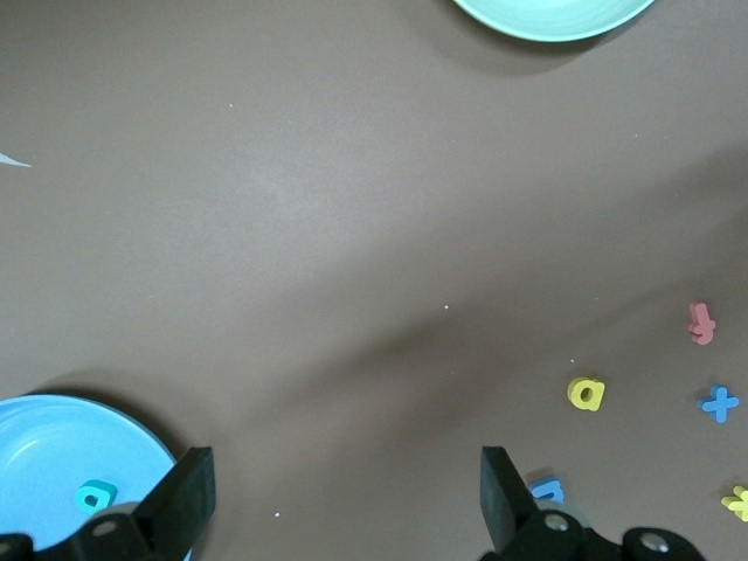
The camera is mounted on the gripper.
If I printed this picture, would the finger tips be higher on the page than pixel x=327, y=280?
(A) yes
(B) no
B
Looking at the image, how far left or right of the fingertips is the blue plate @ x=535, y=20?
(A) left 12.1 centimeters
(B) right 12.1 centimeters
B
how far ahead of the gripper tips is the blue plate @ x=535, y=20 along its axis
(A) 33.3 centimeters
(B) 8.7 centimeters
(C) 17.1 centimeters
C
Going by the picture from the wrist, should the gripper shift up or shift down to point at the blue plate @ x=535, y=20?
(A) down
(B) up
B
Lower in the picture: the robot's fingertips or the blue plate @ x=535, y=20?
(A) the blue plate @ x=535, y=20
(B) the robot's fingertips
B
